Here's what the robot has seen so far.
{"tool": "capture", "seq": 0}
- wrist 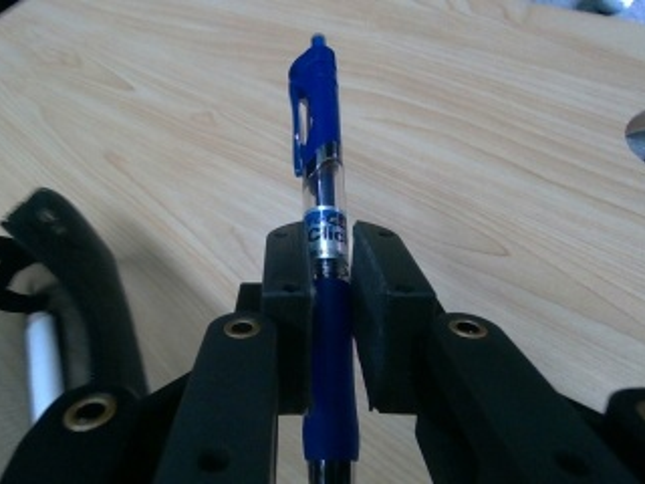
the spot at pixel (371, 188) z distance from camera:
23.8 centimeters
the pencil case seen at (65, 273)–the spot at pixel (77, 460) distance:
11.8 centimeters
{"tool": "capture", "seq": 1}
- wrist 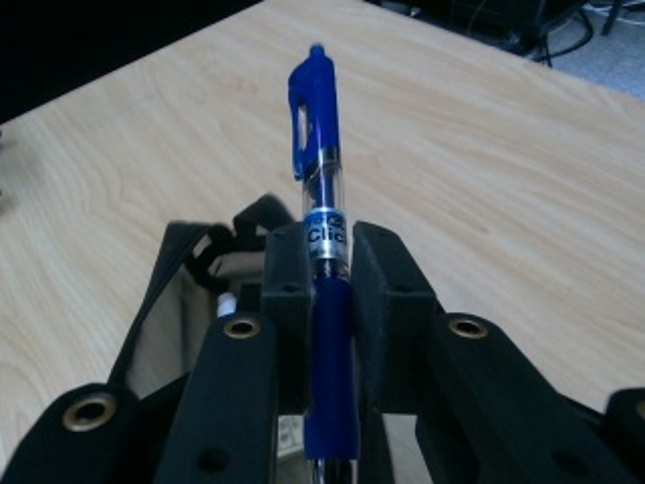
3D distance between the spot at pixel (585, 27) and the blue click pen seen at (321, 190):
181.9 centimeters
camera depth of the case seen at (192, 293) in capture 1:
26.8 centimeters
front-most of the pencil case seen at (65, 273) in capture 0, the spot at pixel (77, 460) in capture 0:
the spot at pixel (77, 460) in capture 0
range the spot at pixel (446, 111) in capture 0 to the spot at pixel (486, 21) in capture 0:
9.1 centimeters
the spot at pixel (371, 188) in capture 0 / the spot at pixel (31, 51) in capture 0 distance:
34.3 centimeters
